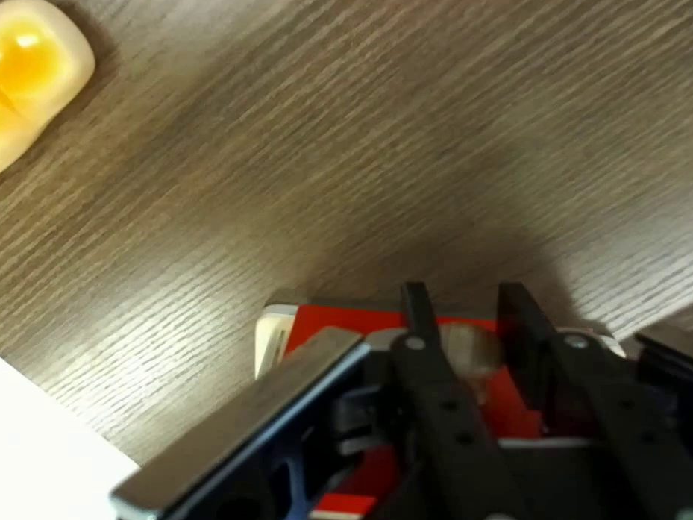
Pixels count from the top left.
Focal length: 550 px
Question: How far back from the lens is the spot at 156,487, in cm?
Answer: 8.4 cm

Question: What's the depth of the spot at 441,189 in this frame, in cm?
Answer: 19.6 cm

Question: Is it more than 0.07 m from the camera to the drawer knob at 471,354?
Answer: yes

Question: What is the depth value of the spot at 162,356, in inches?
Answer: 9.6 in

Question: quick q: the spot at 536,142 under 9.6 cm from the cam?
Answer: no

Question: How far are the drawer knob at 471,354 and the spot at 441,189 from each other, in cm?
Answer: 6.3 cm

